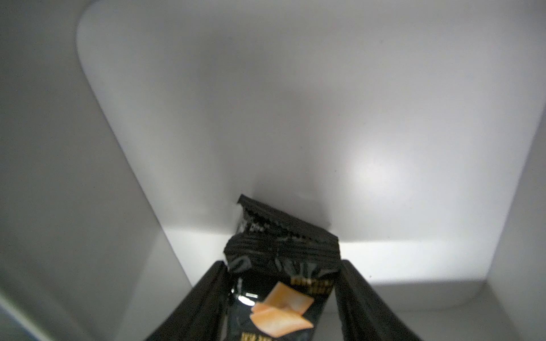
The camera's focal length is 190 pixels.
**Question:** The black cookie packet located at (x=283, y=245) is the target. How far do I shift sideways and vertically to align?
**Answer:** 0.1 inches right, 0.8 inches up

**Question:** Depth estimate for the black cookie packet located at (x=283, y=245), please.
**Answer:** approx. 3.3 inches

